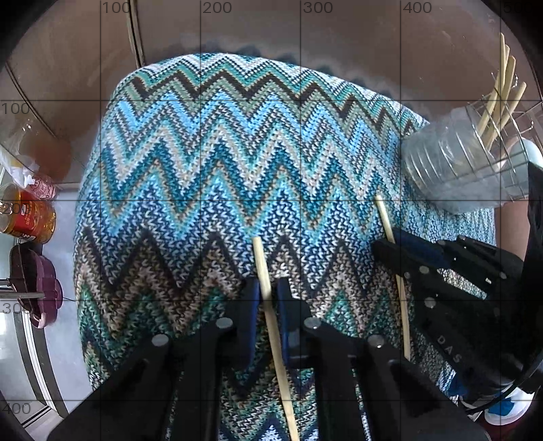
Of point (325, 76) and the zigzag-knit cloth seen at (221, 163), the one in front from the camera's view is the zigzag-knit cloth seen at (221, 163).
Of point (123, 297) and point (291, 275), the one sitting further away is point (291, 275).
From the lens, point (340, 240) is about 0.140 m away.
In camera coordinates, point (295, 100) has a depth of 0.161 m.
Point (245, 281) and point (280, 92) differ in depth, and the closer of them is point (245, 281).
